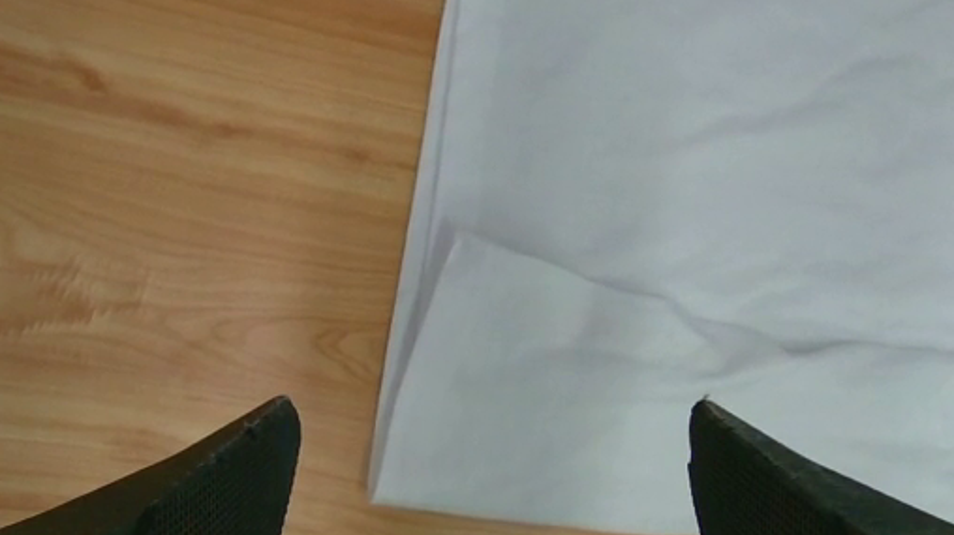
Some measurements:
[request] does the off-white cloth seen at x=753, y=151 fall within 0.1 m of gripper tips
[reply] no
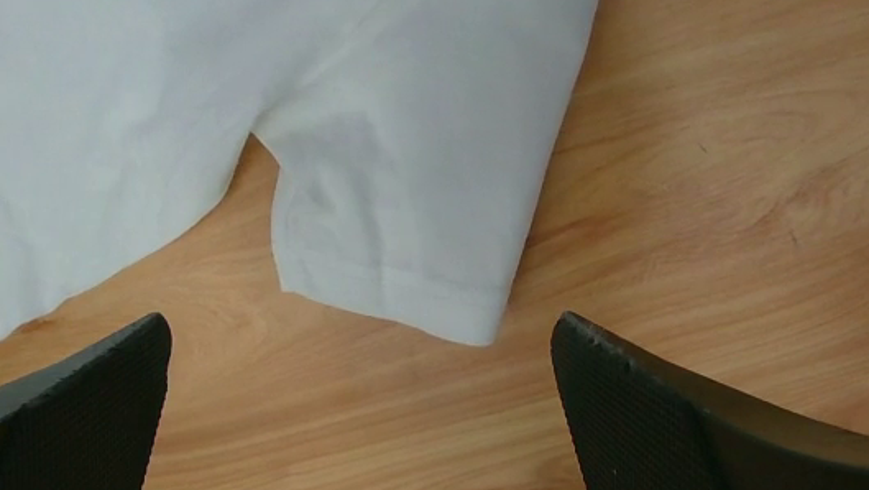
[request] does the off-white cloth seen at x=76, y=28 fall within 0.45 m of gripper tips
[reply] yes
